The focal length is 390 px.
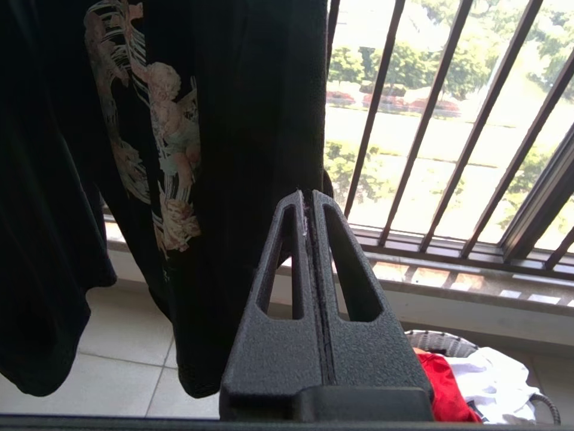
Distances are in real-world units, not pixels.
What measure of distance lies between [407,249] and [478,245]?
235 millimetres

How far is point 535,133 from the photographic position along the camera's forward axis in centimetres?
92.5

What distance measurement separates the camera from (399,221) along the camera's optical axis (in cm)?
118.0

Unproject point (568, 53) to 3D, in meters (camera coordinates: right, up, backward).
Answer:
(0.581, 0.334, -0.822)

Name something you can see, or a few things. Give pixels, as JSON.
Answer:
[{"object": "red garment", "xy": [442, 388]}]

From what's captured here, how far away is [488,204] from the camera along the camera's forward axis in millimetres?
1066

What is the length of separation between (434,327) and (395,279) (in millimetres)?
273

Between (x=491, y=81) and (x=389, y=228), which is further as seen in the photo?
(x=389, y=228)

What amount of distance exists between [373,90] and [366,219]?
41.9cm

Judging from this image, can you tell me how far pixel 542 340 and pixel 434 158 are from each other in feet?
2.45

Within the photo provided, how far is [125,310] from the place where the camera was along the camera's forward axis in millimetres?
1283

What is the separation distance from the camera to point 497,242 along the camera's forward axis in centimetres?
122.7

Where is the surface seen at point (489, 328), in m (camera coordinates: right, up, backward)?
(0.647, -0.360, -1.253)

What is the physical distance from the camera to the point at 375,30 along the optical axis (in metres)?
0.82

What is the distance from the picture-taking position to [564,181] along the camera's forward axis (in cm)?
100.7

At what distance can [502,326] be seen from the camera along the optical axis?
1.24 meters
